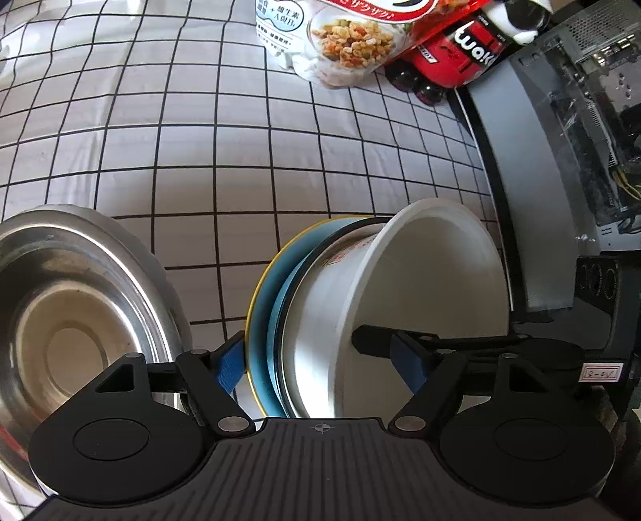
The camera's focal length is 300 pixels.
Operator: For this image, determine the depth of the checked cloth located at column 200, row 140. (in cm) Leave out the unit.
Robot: 21.6
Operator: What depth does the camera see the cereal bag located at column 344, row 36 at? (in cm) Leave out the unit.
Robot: 21.6
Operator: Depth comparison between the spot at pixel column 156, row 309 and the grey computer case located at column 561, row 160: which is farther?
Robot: grey computer case located at column 561, row 160
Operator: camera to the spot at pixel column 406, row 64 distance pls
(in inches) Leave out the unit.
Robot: 12.1
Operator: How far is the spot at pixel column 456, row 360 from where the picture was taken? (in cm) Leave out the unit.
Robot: 8.7
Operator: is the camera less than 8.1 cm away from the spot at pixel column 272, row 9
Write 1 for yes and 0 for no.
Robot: 0
